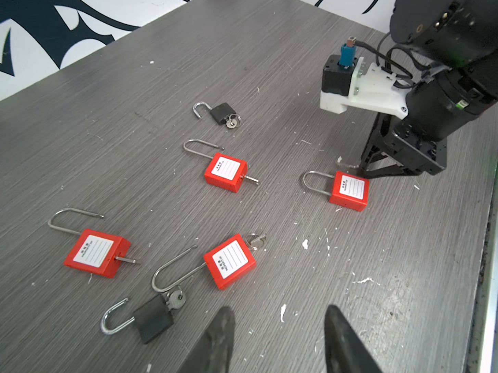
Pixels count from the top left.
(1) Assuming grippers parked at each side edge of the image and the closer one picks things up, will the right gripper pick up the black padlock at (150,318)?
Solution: no
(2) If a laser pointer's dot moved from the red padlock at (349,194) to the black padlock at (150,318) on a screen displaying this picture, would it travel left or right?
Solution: left
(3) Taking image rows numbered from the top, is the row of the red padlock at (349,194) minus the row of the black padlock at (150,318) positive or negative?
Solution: negative
